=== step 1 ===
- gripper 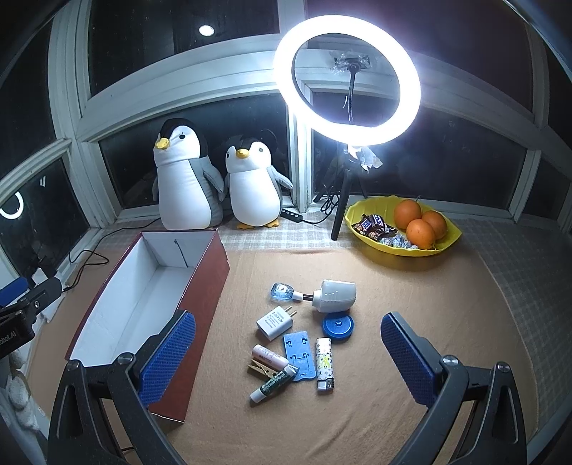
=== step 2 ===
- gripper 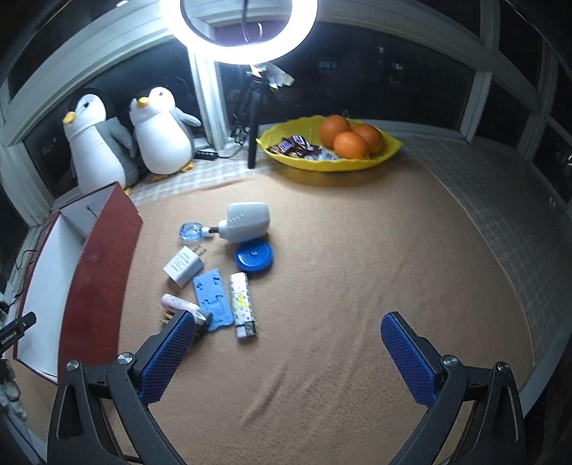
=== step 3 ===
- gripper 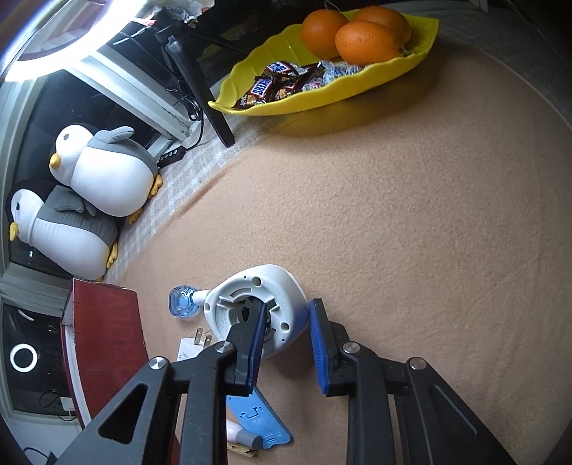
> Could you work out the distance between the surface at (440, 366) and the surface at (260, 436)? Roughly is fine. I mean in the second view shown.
About 8 inches, straight-line.
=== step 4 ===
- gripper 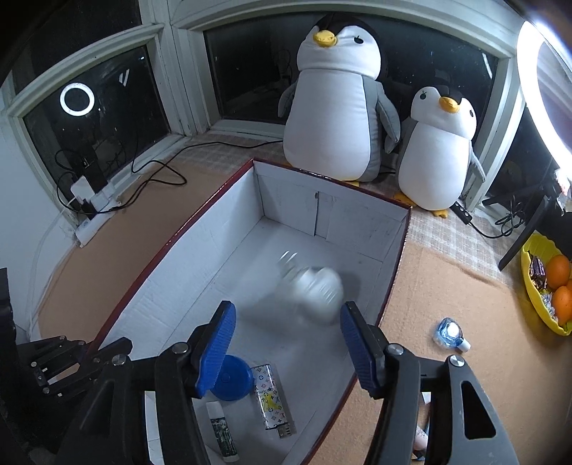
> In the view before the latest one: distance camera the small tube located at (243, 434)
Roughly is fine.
The depth is 5 inches.
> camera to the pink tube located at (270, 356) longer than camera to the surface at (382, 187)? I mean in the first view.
No.
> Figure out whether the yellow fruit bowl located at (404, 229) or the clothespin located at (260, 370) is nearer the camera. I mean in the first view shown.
That's the clothespin.
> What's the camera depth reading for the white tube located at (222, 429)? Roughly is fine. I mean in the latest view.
I'd estimate 6 inches.
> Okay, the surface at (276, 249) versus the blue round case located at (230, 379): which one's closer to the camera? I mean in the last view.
That would be the blue round case located at (230, 379).
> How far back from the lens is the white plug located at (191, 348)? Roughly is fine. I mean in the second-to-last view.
Looks like 6 inches.
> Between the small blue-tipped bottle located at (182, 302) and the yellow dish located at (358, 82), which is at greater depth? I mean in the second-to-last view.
The more distant is the small blue-tipped bottle.
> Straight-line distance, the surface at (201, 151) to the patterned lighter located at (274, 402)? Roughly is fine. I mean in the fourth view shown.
About 21 inches.
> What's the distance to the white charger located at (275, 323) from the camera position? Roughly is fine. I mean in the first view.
Depth: 13 inches.
